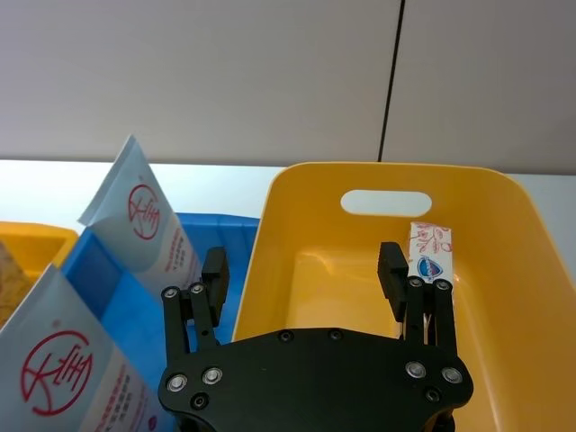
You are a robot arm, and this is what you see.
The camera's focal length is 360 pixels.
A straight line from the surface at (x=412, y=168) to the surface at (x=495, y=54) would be 16 centimetres long.
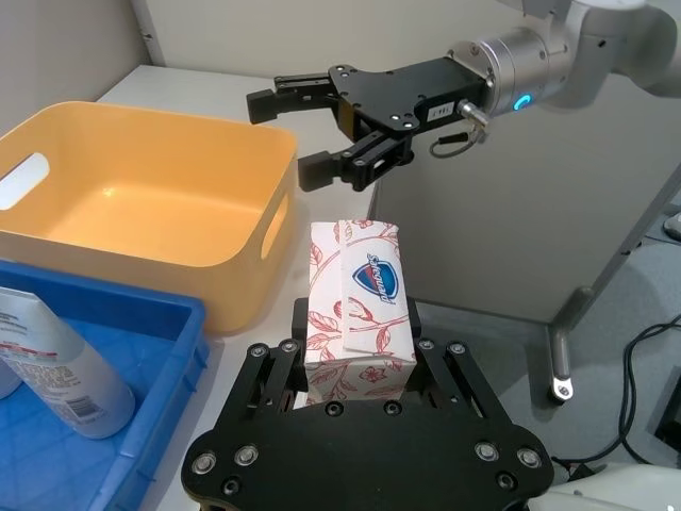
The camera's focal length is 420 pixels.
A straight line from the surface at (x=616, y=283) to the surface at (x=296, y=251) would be 124 centimetres long.
